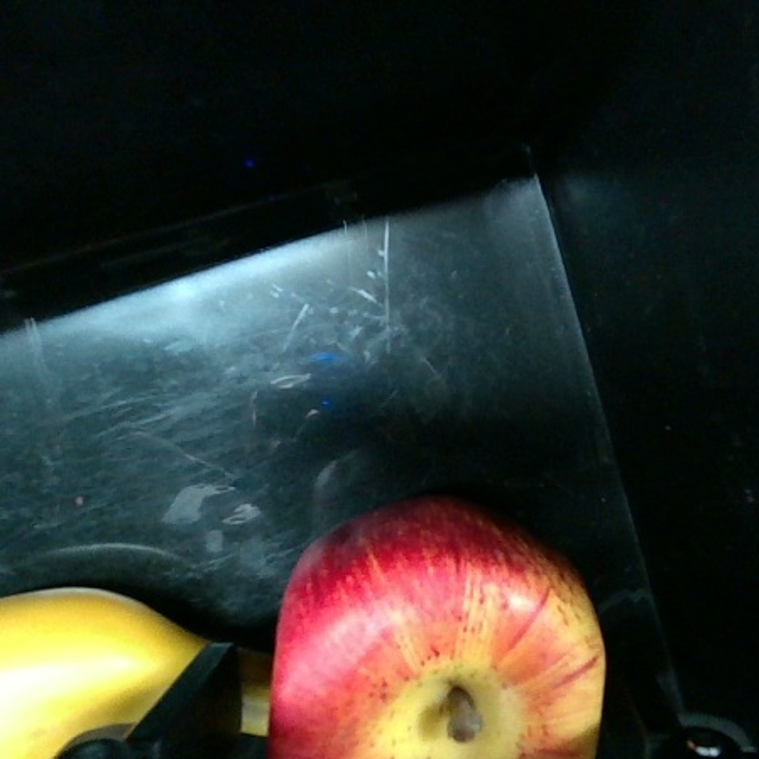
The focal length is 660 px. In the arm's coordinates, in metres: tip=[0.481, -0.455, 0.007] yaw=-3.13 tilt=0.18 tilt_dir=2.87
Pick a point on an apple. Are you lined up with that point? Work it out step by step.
Apple: at (440, 671)
Where the gripper would land: (423, 660)
Error right in the image ≈ -0.002 m
Error up in the image ≈ 0.023 m
Image right, in the arm's axes = (cos(yaw), sin(yaw)) = (cos(-3.13), sin(-3.13)) = (-1.000, -0.012)
Image up, in the arm's axes = (-sin(yaw), cos(yaw)) = (0.012, -1.000)
Move = error right * image right + error up * image up = -0.002 * (-1.000, -0.012) + 0.023 * (0.012, -1.000) = (0.002, -0.023) m
Goal = tip + move = (0.481, -0.455) + (0.002, -0.023) = (0.483, -0.478) m
Distance to move = sqrt(0.002^2 + (-0.023)^2) = 0.023 m
Lined up (within 0.02 m)? 0.023 >= 0.02, so no
